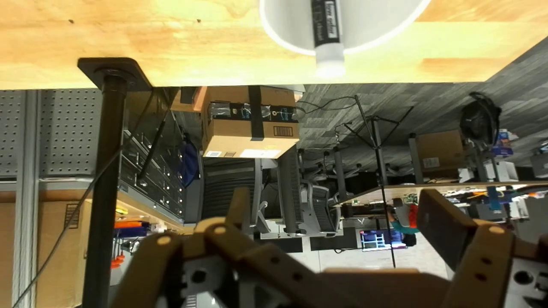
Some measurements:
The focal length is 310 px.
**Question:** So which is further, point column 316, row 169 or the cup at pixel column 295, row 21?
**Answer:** point column 316, row 169

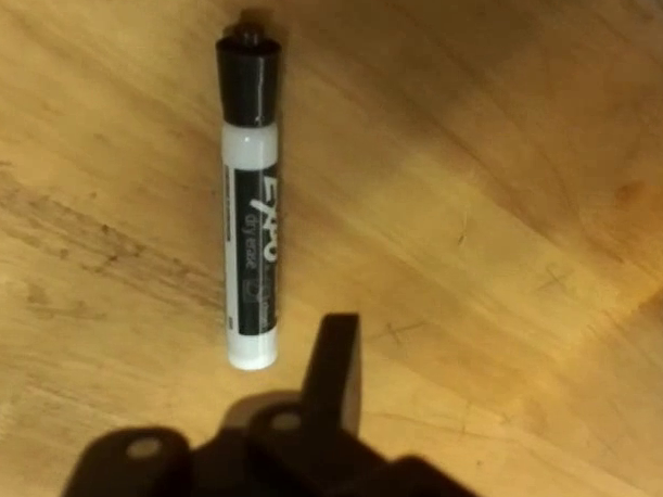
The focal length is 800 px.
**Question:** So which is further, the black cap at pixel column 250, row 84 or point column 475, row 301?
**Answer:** point column 475, row 301

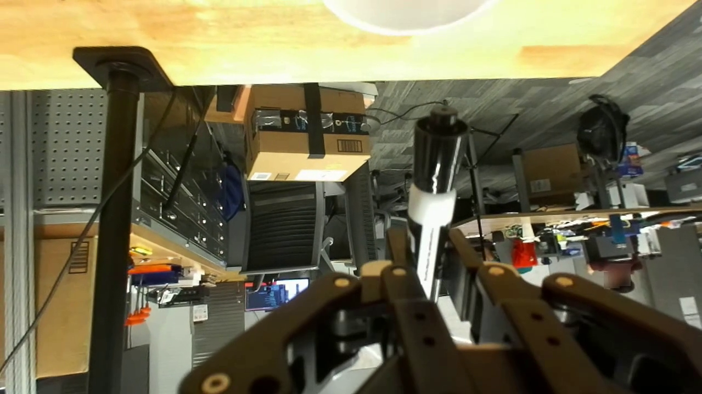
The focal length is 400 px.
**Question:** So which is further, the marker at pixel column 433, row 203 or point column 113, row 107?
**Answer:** point column 113, row 107

